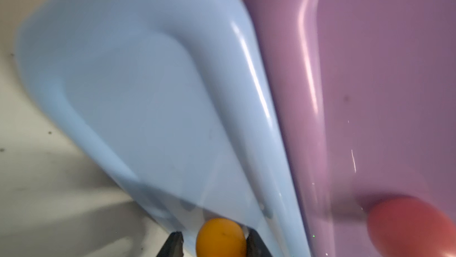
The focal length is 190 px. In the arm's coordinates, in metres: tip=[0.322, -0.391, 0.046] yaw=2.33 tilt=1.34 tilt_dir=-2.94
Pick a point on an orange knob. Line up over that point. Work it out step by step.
Orange knob: pixel (221, 247)
Spot straight below the gripper: (214, 239)
Offset right in the image ≈ -0.008 m (measured parallel to the ground, though from here the point appears right of the landing spot)
Offset up in the image ≈ -0.003 m
Image right, in the arm's axes = (cos(yaw), sin(yaw)) = (cos(2.33), sin(2.33)) = (-0.688, 0.725)
Image up, in the arm's axes = (-sin(yaw), cos(yaw)) = (-0.725, -0.688)
Move = offset right * image right + offset up * image up = -0.008 * (-0.688, 0.725) + (-0.003) * (-0.725, -0.688) = (0.008, -0.004) m
Goal = tip + move = (0.322, -0.391) + (0.008, -0.004) = (0.330, -0.395) m
Length of the move = sqrt(0.008^2 + (-0.004)^2) = 0.009 m
Already lined up (within 0.02 m)? 0.009 < 0.02, so yes
